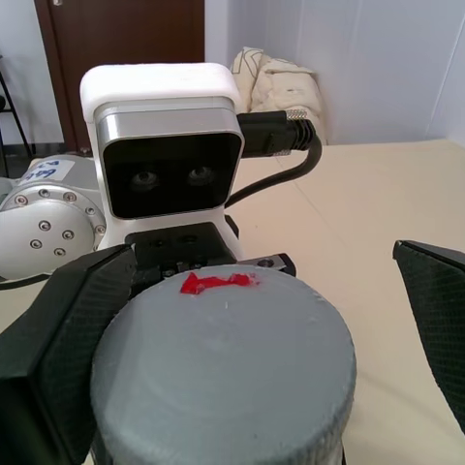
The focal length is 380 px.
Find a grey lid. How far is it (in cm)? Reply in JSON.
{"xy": [230, 373], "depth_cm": 6.7}
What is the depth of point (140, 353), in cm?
7.2
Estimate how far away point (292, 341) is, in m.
0.073
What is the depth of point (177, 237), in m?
0.149
